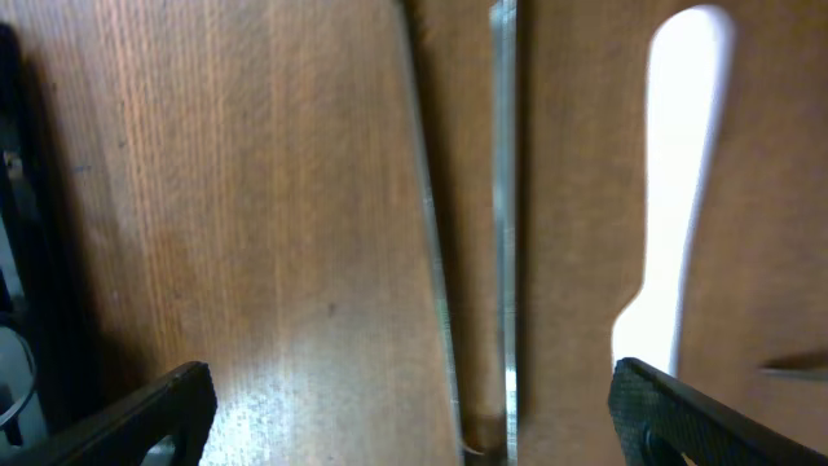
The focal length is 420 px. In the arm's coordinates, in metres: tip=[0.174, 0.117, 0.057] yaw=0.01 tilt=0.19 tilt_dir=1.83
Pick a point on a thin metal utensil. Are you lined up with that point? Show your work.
Thin metal utensil: at (503, 233)
Going straight down, the gripper lands at: (422, 272)
Offset right in the picture: about 0.031 m
Offset up in the picture: about 0.016 m
Picture right, in the arm's axes = (cos(yaw), sin(yaw)) = (cos(0.01), sin(0.01)) = (1.000, 0.010)
Picture up, in the arm's axes = (-sin(yaw), cos(yaw)) = (-0.010, 1.000)
Move = offset right * picture right + offset up * picture up = 0.031 * (1.000, 0.010) + 0.016 * (-0.010, 1.000) = (0.031, 0.016) m
New position = tip + move = (0.174, 0.117) + (0.031, 0.016) = (0.205, 0.133) m
Distance to move = sqrt(0.031^2 + 0.016^2) = 0.035 m
Lined up (within 0.02 m)? 0.035 >= 0.02, so no
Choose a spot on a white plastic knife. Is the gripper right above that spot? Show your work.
White plastic knife: at (682, 155)
Going straight down, the gripper lands at: (422, 272)
Offset right in the picture: about 0.091 m
Offset up in the picture: about 0.045 m
Picture right, in the arm's axes = (cos(yaw), sin(yaw)) = (cos(0.01), sin(0.01)) = (1.000, 0.010)
Picture up, in the arm's axes = (-sin(yaw), cos(yaw)) = (-0.010, 1.000)
Move = offset right * picture right + offset up * picture up = 0.091 * (1.000, 0.010) + 0.045 * (-0.010, 1.000) = (0.091, 0.046) m
New position = tip + move = (0.174, 0.117) + (0.091, 0.046) = (0.265, 0.163) m
Distance to move = sqrt(0.091^2 + 0.046^2) = 0.102 m
Lined up (within 0.02 m)? 0.102 >= 0.02, so no
